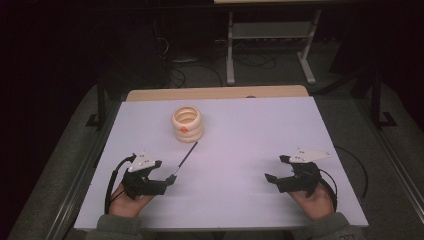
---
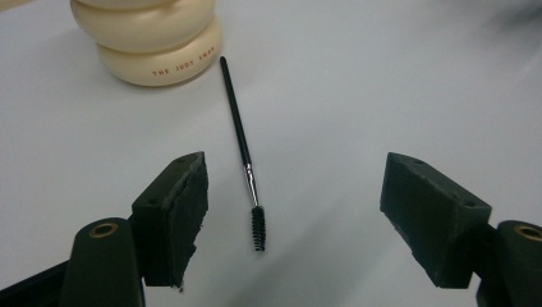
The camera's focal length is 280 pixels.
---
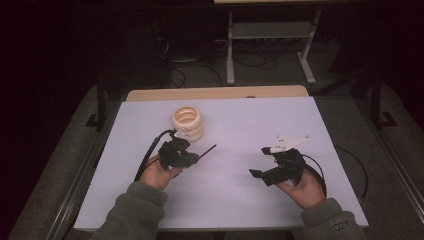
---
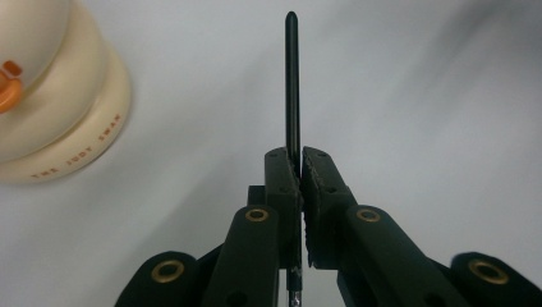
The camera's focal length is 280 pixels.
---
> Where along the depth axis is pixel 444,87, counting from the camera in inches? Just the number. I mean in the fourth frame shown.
8.2
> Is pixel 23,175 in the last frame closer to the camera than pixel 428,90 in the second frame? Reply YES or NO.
YES.
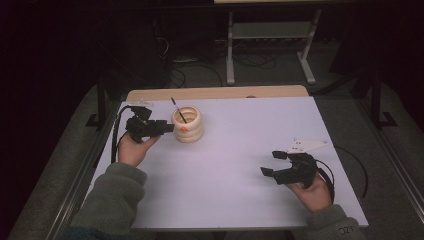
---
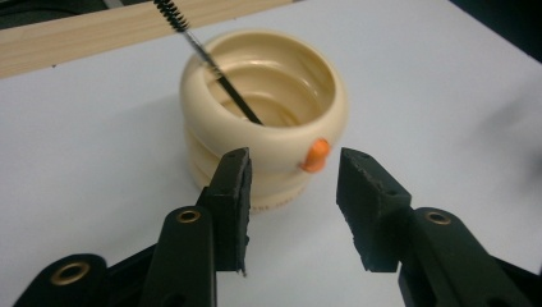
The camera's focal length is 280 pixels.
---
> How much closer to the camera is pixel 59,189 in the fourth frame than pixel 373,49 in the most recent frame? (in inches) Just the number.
7.9
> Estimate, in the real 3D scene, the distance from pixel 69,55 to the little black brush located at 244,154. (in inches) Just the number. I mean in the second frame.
7.8
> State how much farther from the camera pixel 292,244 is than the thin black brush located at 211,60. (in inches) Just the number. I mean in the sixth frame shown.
2.0
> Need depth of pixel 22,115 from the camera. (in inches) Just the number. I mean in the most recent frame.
8.7
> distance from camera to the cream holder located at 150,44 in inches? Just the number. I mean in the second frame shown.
7.4
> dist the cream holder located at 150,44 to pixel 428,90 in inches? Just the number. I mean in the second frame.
8.5
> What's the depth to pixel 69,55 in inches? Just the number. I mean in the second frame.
9.9
